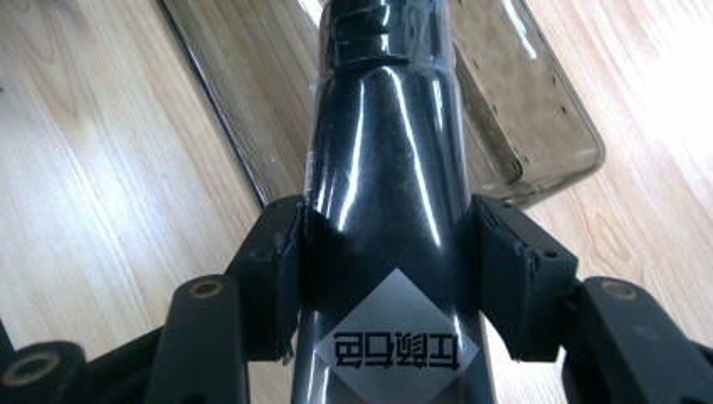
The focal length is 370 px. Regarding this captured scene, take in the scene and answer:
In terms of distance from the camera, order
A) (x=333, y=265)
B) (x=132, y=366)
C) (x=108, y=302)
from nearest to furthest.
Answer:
1. (x=132, y=366)
2. (x=333, y=265)
3. (x=108, y=302)

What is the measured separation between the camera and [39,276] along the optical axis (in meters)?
0.237

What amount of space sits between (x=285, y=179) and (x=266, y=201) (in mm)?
19

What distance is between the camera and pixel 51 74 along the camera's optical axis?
24.3 cm

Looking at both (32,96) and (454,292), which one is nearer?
(454,292)

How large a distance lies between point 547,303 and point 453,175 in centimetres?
3.4

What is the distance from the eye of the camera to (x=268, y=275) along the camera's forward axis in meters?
0.069

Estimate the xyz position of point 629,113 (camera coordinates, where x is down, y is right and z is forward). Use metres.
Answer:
(-0.059, 0.184, 0.244)

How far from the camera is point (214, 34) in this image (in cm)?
24.4

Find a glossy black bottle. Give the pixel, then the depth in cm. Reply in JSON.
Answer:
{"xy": [387, 152], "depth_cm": 8.4}

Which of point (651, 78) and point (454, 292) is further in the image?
point (651, 78)

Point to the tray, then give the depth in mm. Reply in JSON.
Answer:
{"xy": [530, 118], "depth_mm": 207}

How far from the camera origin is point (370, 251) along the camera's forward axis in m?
0.080

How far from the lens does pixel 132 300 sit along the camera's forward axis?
0.777 ft

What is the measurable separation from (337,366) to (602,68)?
0.887 feet

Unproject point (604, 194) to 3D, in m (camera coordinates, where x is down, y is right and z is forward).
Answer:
(-0.005, 0.165, 0.241)

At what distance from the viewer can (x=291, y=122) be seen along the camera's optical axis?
0.242 metres

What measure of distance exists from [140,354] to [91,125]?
0.785 feet

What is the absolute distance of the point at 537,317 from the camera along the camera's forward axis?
2.83 inches
